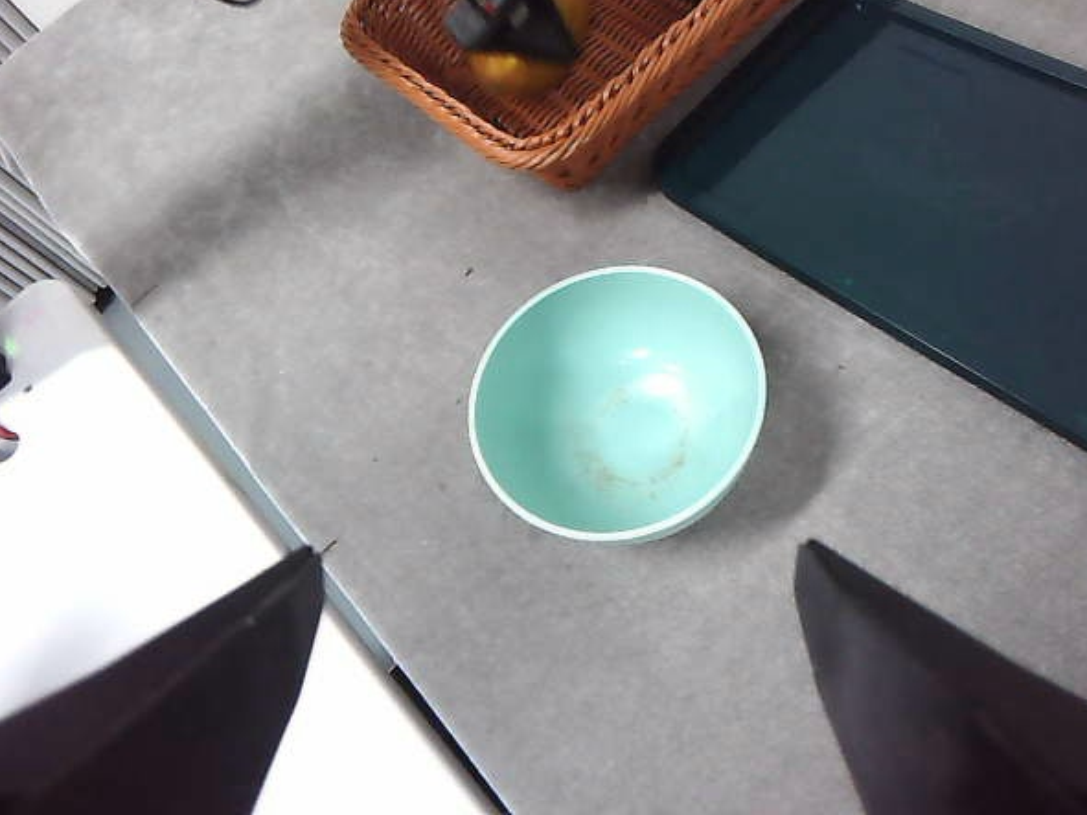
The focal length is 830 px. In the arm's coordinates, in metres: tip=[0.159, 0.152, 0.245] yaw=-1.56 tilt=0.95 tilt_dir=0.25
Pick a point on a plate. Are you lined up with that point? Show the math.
Plate: pixel (913, 173)
Spot straight below the gripper: (740, 754)
Offset right in the picture ≈ 0.107 m
Offset up in the picture ≈ 0.248 m
Picture right, in the arm's axes = (cos(yaw), sin(yaw)) = (cos(-1.56), sin(-1.56)) = (0.011, -1.000)
Picture up, in the arm's axes = (-sin(yaw), cos(yaw)) = (1.000, 0.011)
Move = offset right × picture right + offset up × picture up = 0.107 × (0.011, -1.000) + 0.248 × (1.000, 0.011) = (0.249, -0.104) m
Goal = tip + move = (0.159, 0.152) + (0.249, -0.104) = (0.408, 0.048) m
Distance to move = √(0.249² + (-0.104)²) = 0.270 m
Lined up (within 0.02 m)? 0.270 ≥ 0.02, so no
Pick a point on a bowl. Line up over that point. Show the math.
Bowl: pixel (618, 401)
Spot straight below the gripper: (740, 754)
Offset right in the picture ≈ -0.039 m
Offset up in the picture ≈ 0.148 m
Picture right, in the arm's axes = (cos(yaw), sin(yaw)) = (cos(-1.56), sin(-1.56)) = (0.011, -1.000)
Picture up, in the arm's axes = (-sin(yaw), cos(yaw)) = (1.000, 0.011)
Move = offset right × picture right + offset up × picture up = -0.039 × (0.011, -1.000) + 0.148 × (1.000, 0.011) = (0.148, 0.041) m
Goal = tip + move = (0.159, 0.152) + (0.148, 0.041) = (0.307, 0.193) m
Distance to move = √(0.148² + 0.041²) = 0.154 m
Lined up to begin with (within 0.02 m)? 0.154 ≥ 0.02, so no
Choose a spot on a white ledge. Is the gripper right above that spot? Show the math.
White ledge: pixel (124, 541)
Spot straight below the gripper: (740, 754)
Offset right in the picture ≈ -0.300 m
Offset up in the picture ≈ 0.104 m
Picture right, in the arm's axes = (cos(yaw), sin(yaw)) = (cos(-1.56), sin(-1.56)) = (0.011, -1.000)
Picture up, in the arm's axes = (-sin(yaw), cos(yaw)) = (1.000, 0.011)
Move = offset right × picture right + offset up × picture up = -0.300 × (0.011, -1.000) + 0.104 × (1.000, 0.011) = (0.101, 0.301) m
Goal = tip + move = (0.159, 0.152) + (0.101, 0.301) = (0.260, 0.453) m
Distance to move = √(0.101² + 0.301²) = 0.317 m
Lined up (within 0.02 m)? 0.317 ≥ 0.02, so no
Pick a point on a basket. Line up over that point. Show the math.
Basket: pixel (600, 98)
Spot straight below the gripper: (740, 754)
Offset right in the picture ≈ -0.029 m
Offset up in the picture ≈ 0.274 m
Picture right, in the arm's axes = (cos(yaw), sin(yaw)) = (cos(-1.56), sin(-1.56)) = (0.011, -1.000)
Picture up, in the arm's axes = (-sin(yaw), cos(yaw)) = (1.000, 0.011)
Move = offset right × picture right + offset up × picture up = -0.029 × (0.011, -1.000) + 0.274 × (1.000, 0.011) = (0.274, 0.032) m
Goal = tip + move = (0.159, 0.152) + (0.274, 0.032) = (0.433, 0.184) m
Distance to move = √(0.274² + 0.032²) = 0.276 m
Lined up to begin with (within 0.02 m)? 0.276 ≥ 0.02, so no
